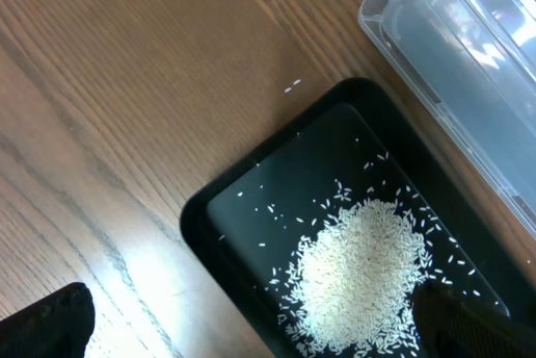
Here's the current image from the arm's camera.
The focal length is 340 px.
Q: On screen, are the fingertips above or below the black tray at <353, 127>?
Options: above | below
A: below
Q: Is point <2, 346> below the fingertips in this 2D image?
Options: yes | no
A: yes
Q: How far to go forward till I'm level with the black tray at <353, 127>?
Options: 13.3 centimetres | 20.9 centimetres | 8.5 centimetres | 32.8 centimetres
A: 20.9 centimetres
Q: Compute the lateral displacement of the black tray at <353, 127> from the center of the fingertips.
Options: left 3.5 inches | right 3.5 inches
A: right 3.5 inches
